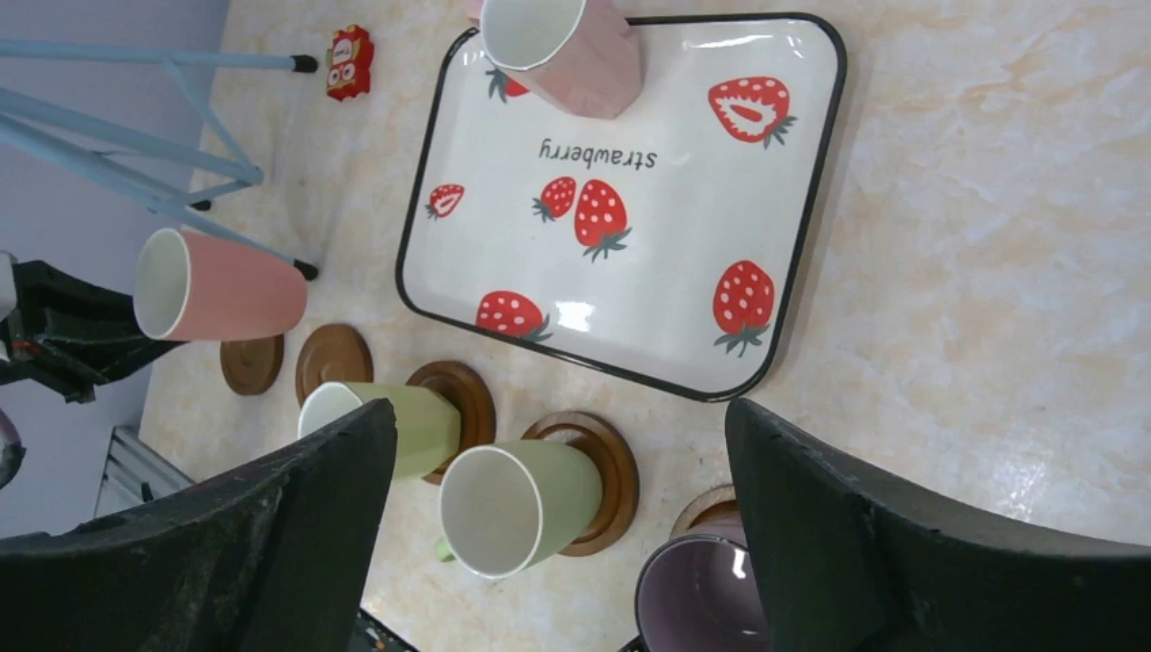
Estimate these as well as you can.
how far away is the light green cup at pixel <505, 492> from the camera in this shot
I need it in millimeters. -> 406 millimeters
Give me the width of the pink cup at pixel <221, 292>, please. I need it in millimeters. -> 76 millimeters
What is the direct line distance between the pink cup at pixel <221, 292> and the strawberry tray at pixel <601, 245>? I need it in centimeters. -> 28.7 centimeters
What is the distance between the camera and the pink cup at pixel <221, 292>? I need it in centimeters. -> 43.1 centimeters
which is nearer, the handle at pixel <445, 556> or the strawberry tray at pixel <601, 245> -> the handle
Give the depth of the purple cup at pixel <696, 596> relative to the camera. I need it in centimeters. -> 38.1 centimeters
